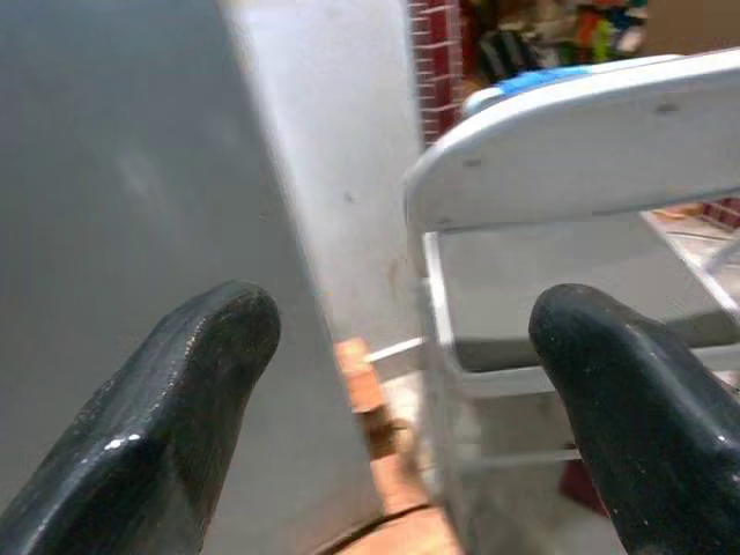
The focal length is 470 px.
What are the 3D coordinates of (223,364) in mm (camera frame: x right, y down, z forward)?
(-25, 14, 78)

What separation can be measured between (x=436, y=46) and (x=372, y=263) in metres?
0.411

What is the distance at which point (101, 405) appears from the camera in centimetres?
6.2

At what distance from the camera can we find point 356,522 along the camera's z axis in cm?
69.7

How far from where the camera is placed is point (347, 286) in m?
0.967

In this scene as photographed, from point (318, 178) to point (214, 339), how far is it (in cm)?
79.3

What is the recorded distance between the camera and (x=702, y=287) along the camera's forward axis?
2.196ft

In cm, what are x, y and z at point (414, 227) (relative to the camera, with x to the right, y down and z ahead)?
(4.4, -5.6, 52.4)

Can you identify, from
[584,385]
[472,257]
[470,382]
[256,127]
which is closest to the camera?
[584,385]

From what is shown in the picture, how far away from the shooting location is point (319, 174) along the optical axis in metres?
0.839

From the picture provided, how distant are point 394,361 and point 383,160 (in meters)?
0.486

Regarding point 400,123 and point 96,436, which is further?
point 400,123

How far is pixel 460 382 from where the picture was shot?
64.4 cm

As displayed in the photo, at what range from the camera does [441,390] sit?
2.199 feet

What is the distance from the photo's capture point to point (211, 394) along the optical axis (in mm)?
72

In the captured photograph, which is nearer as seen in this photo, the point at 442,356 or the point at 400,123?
the point at 442,356

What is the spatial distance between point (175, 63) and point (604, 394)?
338 millimetres

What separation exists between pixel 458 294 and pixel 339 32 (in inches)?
17.94

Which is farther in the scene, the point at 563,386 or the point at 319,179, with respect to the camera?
the point at 319,179

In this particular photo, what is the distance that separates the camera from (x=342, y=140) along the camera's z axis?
2.706 feet

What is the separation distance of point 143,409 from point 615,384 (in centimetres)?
7.0

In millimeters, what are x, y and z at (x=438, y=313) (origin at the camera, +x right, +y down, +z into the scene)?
(96, 54, 707)

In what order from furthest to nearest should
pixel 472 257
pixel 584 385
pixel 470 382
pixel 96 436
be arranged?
pixel 472 257 → pixel 470 382 → pixel 584 385 → pixel 96 436
